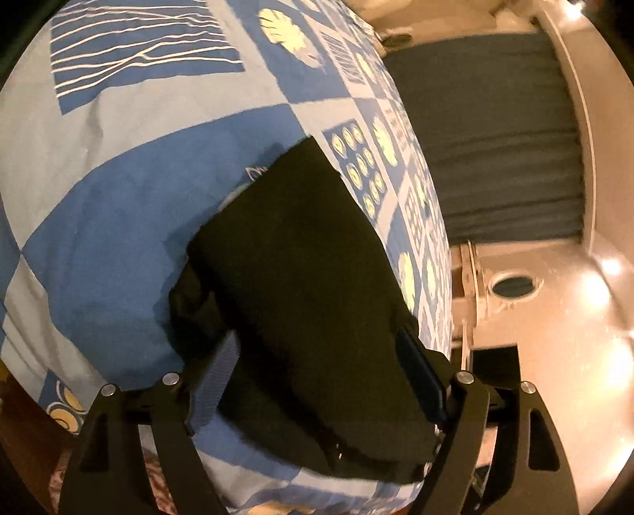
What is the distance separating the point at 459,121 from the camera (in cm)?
211.3

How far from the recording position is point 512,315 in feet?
7.028

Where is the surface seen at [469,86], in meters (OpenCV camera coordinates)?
(1.730, -2.034, 1.784)

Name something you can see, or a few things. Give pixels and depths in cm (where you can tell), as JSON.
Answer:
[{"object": "dark curtain", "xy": [495, 139], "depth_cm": 201.4}, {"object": "bed cover", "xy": [119, 159]}]

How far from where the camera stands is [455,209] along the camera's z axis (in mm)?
2816

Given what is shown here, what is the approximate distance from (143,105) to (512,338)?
3025mm

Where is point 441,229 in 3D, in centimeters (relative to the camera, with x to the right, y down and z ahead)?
(78.1, -22.3, 137.9)

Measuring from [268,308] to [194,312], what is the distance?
0.042m

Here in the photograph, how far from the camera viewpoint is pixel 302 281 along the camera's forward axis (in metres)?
0.152

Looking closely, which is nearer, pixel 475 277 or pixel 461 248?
pixel 475 277

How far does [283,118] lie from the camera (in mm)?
192

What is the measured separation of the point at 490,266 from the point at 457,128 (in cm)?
198.1

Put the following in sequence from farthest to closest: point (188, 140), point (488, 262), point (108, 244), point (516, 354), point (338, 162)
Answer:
point (488, 262), point (516, 354), point (338, 162), point (188, 140), point (108, 244)

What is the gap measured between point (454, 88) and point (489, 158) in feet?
3.127

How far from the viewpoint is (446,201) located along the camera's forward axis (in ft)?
9.203

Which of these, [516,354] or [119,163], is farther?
[516,354]

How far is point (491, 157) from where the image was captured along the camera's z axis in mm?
2181

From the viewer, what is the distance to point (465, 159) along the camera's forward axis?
235.6 cm
